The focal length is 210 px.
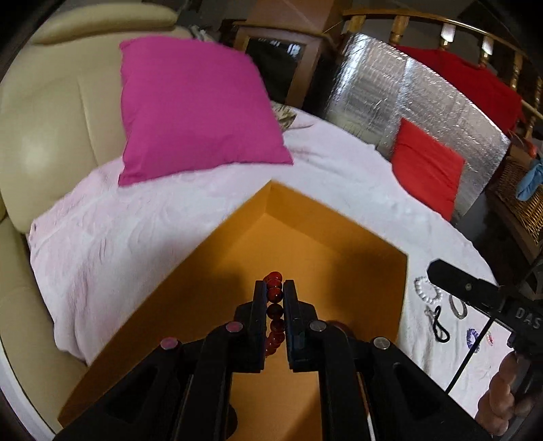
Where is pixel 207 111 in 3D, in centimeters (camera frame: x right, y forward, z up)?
(-11.6, 32.4, 22.2)

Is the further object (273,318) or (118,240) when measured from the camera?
(118,240)

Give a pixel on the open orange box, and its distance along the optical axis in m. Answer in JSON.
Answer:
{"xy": [335, 231], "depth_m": 0.253}

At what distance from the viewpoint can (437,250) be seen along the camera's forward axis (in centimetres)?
39.5

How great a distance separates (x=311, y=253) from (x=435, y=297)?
265 millimetres

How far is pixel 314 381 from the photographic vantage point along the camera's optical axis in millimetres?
160

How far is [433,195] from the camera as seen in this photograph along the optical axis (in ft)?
2.25

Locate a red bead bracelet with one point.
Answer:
(274, 315)

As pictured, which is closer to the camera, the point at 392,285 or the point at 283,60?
the point at 392,285

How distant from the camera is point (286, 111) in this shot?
1.676 ft

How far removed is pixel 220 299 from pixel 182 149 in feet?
0.85

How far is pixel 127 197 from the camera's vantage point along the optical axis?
271 millimetres

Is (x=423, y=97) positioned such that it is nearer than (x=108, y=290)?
No

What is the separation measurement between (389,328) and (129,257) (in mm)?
296

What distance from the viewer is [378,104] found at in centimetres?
77.2

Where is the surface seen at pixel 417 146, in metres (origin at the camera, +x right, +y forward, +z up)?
(0.668, 0.714, 0.390)

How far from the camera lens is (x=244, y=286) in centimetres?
21.6

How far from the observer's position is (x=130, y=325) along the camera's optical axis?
122mm

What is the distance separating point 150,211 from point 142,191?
0.06 meters
